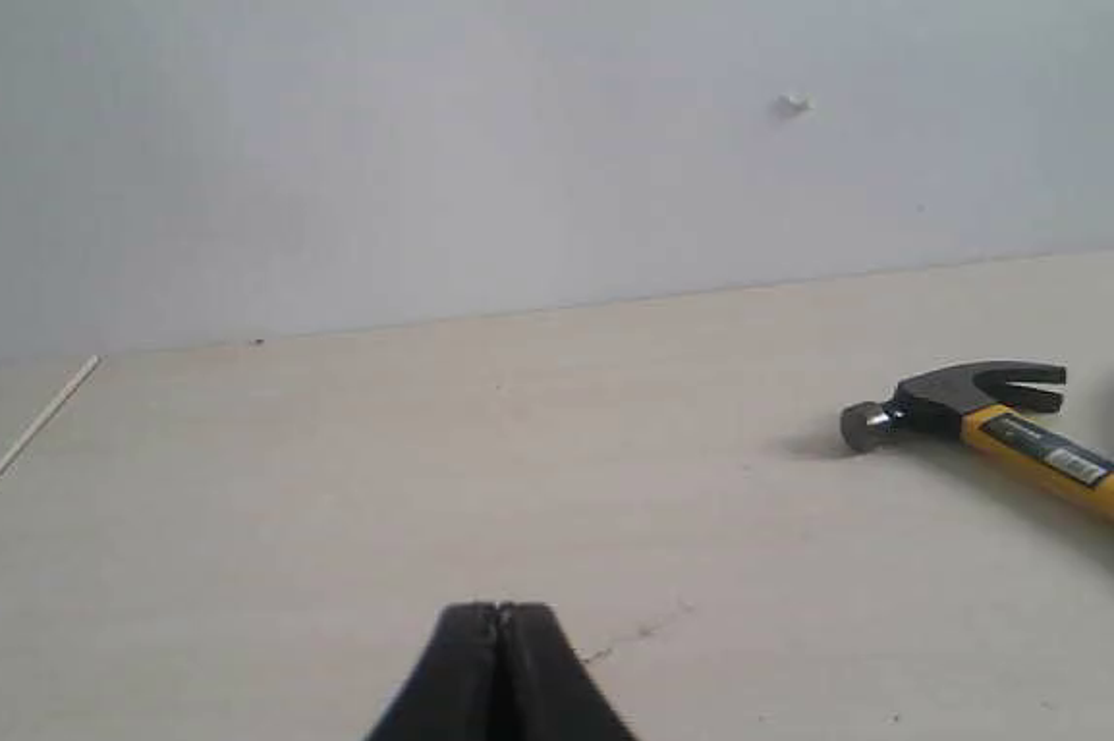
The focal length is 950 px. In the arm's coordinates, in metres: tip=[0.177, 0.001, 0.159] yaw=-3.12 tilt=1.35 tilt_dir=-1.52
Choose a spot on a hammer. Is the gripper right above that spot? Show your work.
Hammer: pixel (966, 404)
Spot straight below the gripper: below the image
Gap right in the image ≈ 0.198 m
Gap up in the image ≈ 0.299 m
Image right, in the arm's axes = (cos(yaw), sin(yaw)) = (cos(-3.12), sin(-3.12)) = (-1.000, -0.022)
Image up, in the arm's axes = (-sin(yaw), cos(yaw)) = (0.022, -1.000)
Move = gap right × image right + gap up × image up = 0.198 × (-1.000, -0.022) + 0.299 × (0.022, -1.000) = (-0.191, -0.303) m
New position = tip + move = (0.177, 0.001) + (-0.191, -0.303) = (-0.014, -0.302) m
Length of the move = √((-0.191)² + (-0.303)²) = 0.358 m
Lined up (within 0.02 m)? 0.358 ≥ 0.02, so no
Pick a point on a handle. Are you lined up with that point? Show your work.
Handle: pixel (1039, 454)
Spot straight below the gripper: below the image
Gap right in the image ≈ 0.212 m
Gap up in the image ≈ 0.256 m
Image right, in the arm's axes = (cos(yaw), sin(yaw)) = (cos(-3.12), sin(-3.12)) = (-1.000, -0.022)
Image up, in the arm's axes = (-sin(yaw), cos(yaw)) = (0.022, -1.000)
Move = gap right × image right + gap up × image up = 0.212 × (-1.000, -0.022) + 0.256 × (0.022, -1.000) = (-0.206, -0.261) m
New position = tip + move = (0.177, 0.001) + (-0.206, -0.261) = (-0.029, -0.260) m
Length of the move = √((-0.206)² + (-0.261)²) = 0.333 m
Lined up (within 0.02 m)? 0.333 ≥ 0.02, so no
